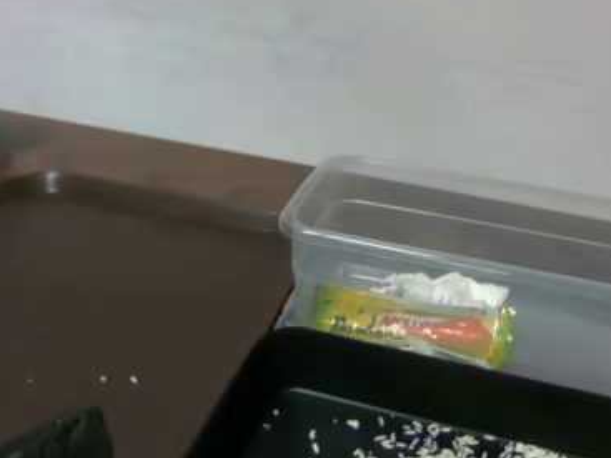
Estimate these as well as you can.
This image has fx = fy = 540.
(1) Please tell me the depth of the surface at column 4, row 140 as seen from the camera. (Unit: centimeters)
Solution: 65.4
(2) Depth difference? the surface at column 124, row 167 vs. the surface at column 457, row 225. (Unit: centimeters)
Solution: 22.1
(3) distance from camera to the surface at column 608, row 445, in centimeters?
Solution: 27.7
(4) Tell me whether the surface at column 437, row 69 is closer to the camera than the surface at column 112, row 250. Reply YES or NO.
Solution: NO
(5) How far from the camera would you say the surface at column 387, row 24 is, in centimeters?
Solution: 54.7
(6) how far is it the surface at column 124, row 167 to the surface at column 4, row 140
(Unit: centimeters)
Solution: 15.6
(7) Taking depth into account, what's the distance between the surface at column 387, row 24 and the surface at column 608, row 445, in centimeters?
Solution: 43.2
